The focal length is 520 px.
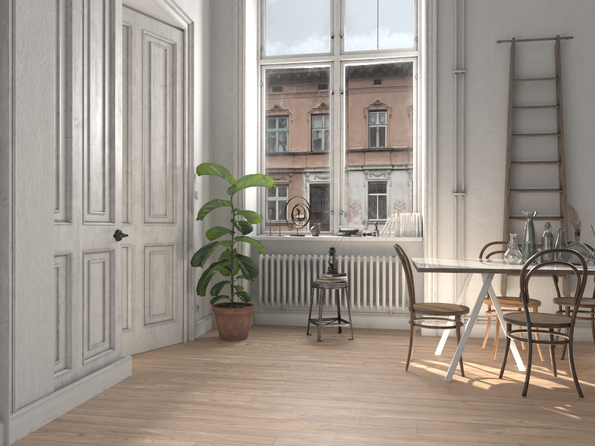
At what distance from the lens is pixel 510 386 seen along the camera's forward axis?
3429mm

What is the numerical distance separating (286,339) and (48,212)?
8.62ft

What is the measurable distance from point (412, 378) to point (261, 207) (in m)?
2.82

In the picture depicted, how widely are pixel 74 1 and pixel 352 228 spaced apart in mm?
3287

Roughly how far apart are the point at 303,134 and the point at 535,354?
316 centimetres

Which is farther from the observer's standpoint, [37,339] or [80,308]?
[80,308]

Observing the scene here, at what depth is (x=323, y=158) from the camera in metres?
5.74

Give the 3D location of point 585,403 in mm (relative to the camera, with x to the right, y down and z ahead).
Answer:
(1708, 1071, 3099)

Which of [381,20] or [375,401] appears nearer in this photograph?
[375,401]

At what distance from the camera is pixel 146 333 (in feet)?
14.3

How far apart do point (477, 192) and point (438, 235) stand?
54 centimetres

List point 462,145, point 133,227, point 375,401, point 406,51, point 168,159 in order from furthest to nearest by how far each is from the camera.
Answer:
1. point 406,51
2. point 462,145
3. point 168,159
4. point 133,227
5. point 375,401

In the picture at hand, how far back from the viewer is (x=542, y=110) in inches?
192

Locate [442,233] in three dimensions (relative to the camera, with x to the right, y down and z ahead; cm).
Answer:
(139, 10, 502)

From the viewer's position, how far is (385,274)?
5207 millimetres

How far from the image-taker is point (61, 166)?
3.01 meters

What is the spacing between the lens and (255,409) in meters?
2.99

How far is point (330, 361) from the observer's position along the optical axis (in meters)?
4.07

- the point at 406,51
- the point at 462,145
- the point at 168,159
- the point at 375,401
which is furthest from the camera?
the point at 406,51

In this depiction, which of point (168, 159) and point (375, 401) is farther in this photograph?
point (168, 159)

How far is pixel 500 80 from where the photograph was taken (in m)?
4.94

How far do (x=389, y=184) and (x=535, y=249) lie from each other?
1.97 metres

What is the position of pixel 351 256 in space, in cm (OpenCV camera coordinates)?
(55, 33, 527)
